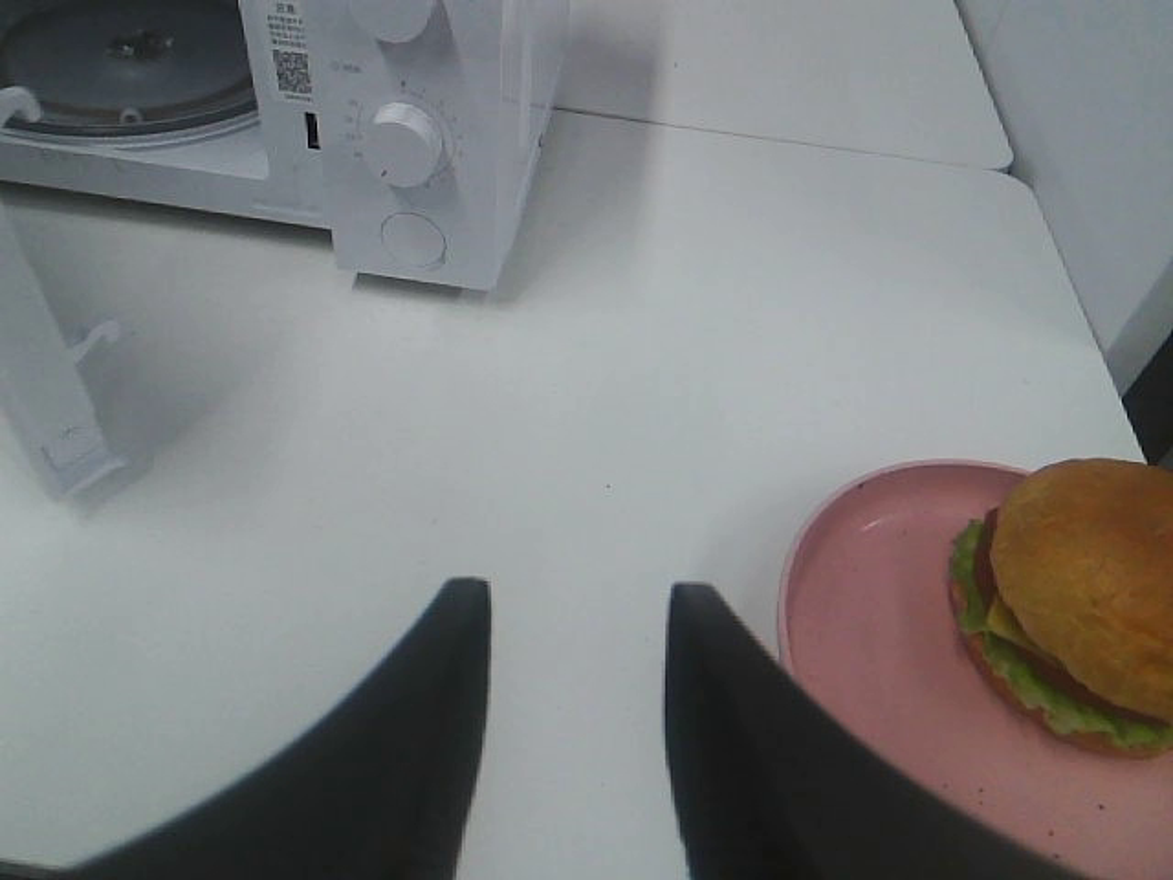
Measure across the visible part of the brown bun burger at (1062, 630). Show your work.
True size ~ 10.4 cm
Edge pixels: (1062, 462), (1062, 737)
Apparent size = 737 - 462 = 275 px
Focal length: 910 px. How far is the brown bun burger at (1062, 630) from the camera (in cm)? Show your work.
Distance = focal length * true size / apparent size = 910 * 10.4 / 275 = 34.4 cm
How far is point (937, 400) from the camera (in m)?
0.497
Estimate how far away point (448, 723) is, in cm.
8.7
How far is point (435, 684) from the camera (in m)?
0.090
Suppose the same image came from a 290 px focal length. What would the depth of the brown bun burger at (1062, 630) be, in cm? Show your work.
Distance = focal length * true size / apparent size = 290 * 10.4 / 275 = 11.0 cm
